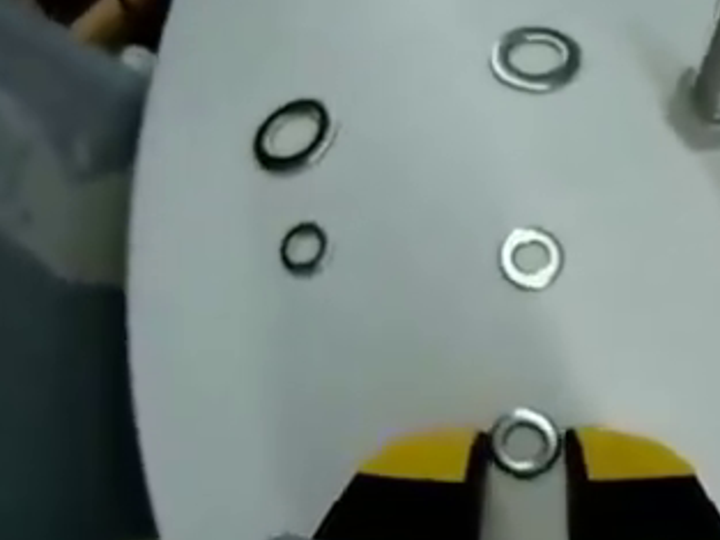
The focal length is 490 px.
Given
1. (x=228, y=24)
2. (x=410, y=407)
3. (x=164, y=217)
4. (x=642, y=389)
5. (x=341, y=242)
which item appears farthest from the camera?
(x=228, y=24)

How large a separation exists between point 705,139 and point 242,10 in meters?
0.244

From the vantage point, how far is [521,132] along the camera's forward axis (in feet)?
0.520

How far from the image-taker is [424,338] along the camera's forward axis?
0.142m

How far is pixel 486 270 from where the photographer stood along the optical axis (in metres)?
0.144

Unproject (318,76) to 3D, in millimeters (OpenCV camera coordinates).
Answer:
(-21, -82, 201)

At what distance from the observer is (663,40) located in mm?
155

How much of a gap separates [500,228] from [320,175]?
69mm

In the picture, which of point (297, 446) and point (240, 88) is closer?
point (297, 446)

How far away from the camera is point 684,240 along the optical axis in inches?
4.93

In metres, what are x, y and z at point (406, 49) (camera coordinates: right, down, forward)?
(0.016, -0.093, 0.192)

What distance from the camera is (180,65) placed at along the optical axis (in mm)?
242

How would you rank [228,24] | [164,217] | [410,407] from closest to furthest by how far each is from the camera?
[410,407] → [164,217] → [228,24]

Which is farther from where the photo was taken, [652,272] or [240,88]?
[240,88]

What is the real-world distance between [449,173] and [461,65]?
2.07 inches

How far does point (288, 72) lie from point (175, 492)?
0.177 meters

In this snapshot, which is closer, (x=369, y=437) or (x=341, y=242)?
(x=369, y=437)

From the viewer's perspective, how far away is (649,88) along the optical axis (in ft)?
0.488

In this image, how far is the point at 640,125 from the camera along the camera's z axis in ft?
0.473

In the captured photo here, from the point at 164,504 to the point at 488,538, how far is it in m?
0.110

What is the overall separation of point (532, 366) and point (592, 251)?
0.040 m

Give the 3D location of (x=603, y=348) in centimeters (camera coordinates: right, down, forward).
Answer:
(6.7, 2.3, 12.3)

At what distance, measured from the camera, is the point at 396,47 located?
0.194m
